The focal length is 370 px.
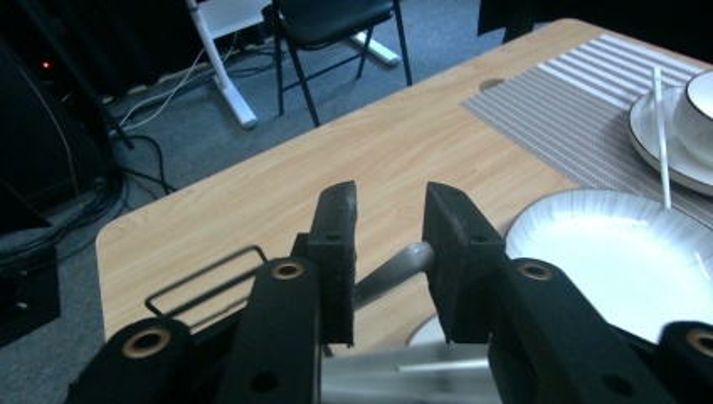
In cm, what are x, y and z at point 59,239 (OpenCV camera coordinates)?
(-98.8, 12.3, 120.5)

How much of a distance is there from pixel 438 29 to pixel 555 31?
4.850 feet

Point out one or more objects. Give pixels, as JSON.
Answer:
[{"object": "metal utensil handle", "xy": [394, 271]}]

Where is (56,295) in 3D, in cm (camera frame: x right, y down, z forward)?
(-90.3, 27.8, 108.9)

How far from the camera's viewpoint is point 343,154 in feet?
1.534

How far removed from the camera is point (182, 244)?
399 mm

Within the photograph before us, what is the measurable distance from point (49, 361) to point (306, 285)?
127.2 centimetres

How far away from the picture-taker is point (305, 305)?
0.063 metres

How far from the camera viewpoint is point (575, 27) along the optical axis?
0.607 meters

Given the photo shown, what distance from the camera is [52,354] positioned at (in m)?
0.975

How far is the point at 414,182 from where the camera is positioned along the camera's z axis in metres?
0.419

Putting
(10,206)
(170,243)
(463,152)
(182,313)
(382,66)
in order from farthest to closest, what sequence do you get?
(382,66), (10,206), (463,152), (170,243), (182,313)

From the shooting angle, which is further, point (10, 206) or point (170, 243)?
point (10, 206)

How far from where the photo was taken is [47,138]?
1.135 m

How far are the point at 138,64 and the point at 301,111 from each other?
909 millimetres

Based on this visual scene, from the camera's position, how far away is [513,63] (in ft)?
1.832

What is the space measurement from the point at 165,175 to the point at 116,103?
27.71 inches
